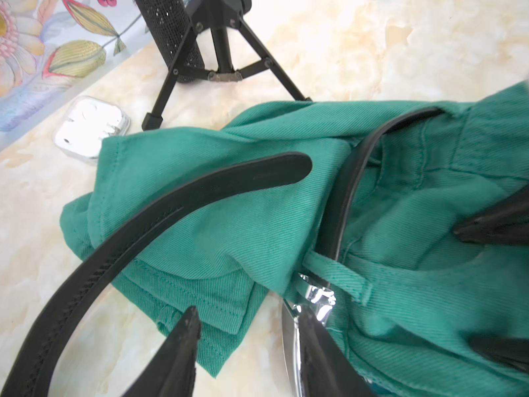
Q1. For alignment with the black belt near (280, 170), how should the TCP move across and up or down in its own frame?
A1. Right: 2.0cm, then up: 3.5cm

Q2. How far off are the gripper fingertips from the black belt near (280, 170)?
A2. 8.5cm

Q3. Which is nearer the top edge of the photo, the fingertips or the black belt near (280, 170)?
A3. The black belt near (280, 170)

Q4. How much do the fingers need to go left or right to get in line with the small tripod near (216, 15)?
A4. Left: 2.5cm

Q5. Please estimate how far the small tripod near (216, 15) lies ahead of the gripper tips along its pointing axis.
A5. 14.2cm

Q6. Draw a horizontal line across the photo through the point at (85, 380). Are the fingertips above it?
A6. Yes

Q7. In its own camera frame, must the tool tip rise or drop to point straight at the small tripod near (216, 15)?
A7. Up

